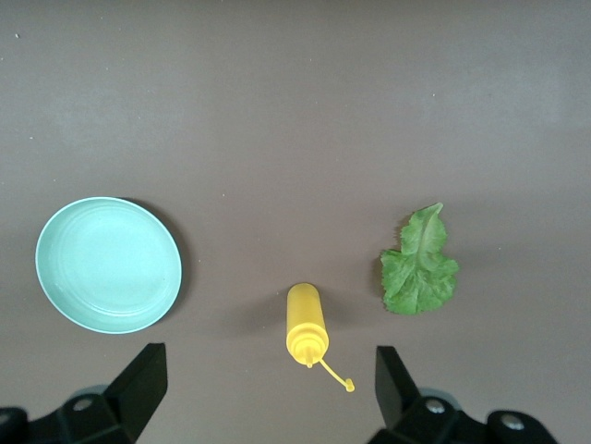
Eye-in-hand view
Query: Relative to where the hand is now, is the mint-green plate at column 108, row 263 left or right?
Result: Left.
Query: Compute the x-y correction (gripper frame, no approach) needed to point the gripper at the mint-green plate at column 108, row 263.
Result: Left by 0.257 m, down by 0.037 m.
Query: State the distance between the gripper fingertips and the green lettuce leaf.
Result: 0.395 m.
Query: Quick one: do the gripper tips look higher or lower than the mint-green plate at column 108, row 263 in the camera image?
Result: Lower.
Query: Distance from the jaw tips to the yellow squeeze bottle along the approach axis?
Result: 0.220 m.
